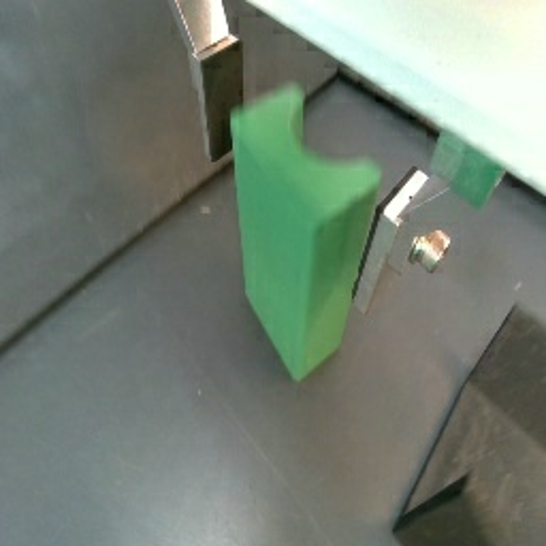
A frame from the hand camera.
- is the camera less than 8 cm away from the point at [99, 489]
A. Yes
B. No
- B.
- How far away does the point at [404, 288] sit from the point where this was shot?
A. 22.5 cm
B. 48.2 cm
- A.
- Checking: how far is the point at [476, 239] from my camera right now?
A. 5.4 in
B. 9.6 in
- B.
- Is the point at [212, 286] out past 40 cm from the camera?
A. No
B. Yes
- A.
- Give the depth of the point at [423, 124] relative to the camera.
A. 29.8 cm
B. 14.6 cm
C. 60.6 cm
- A.
